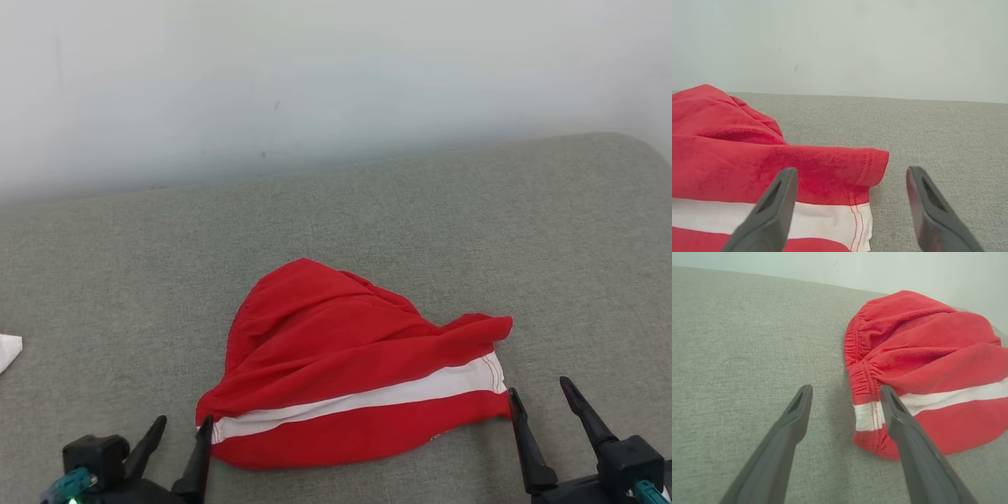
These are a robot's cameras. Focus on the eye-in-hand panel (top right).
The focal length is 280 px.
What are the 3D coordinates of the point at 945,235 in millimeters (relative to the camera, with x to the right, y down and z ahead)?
(30, 31, 73)

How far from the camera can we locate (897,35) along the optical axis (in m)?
0.613

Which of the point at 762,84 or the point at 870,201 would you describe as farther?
the point at 762,84

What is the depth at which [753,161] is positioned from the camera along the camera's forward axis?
0.191 meters

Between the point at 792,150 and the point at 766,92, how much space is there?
1.721 ft

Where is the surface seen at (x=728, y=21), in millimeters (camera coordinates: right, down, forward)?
(-238, -221, 635)

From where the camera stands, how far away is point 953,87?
0.643 m

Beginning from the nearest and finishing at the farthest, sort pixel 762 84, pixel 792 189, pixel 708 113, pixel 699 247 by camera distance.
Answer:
1. pixel 792 189
2. pixel 699 247
3. pixel 708 113
4. pixel 762 84

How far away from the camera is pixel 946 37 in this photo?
0.604 metres

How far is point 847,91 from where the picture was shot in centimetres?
67.2

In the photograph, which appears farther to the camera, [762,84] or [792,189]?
[762,84]

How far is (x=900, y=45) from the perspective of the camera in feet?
2.036

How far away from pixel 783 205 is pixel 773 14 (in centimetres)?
60.3

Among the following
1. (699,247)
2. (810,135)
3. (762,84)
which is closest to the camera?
(699,247)

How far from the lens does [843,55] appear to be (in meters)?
0.641

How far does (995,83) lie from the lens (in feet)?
2.065

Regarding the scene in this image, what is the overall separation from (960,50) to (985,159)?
39.5 cm

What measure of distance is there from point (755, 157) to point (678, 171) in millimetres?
54

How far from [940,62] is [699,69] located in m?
0.561

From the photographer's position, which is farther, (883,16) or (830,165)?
(883,16)

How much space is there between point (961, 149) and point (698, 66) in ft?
2.050

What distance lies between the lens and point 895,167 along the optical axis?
0.273m

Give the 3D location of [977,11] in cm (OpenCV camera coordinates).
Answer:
(28.7, -23.8, 57.9)
